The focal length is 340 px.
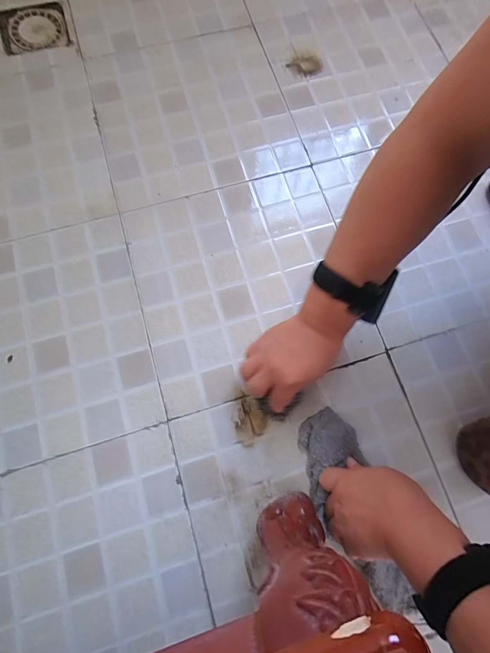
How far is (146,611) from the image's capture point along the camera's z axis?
395 millimetres

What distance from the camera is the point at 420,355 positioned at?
17.92 inches

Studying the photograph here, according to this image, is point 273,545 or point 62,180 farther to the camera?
point 62,180

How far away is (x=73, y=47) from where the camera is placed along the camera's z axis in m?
0.562

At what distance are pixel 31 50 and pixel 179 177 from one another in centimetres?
40.9

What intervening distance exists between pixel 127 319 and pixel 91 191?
0.691 ft

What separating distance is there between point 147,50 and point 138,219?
331 mm

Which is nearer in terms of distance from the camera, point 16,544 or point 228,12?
point 16,544

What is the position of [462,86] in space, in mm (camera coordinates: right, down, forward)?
(154, -170, 225)

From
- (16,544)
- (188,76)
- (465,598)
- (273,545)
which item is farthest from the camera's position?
(188,76)

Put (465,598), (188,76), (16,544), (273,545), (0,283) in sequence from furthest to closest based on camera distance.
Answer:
1. (188,76)
2. (0,283)
3. (16,544)
4. (273,545)
5. (465,598)

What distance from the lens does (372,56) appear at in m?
0.548

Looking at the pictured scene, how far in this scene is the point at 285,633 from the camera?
200 millimetres

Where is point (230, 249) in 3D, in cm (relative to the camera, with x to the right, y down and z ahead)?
(-2.1, -11.3, 47.9)

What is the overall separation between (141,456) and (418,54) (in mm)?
762

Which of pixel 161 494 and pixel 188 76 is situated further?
pixel 188 76

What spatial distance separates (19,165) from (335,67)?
0.536 meters

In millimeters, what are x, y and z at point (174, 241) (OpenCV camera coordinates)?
(-102, -125, 480)

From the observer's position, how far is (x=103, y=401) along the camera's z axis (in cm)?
43.6

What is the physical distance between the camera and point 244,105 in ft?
1.756

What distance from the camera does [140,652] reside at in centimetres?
38.9

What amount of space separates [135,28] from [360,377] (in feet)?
2.273

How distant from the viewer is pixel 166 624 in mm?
392
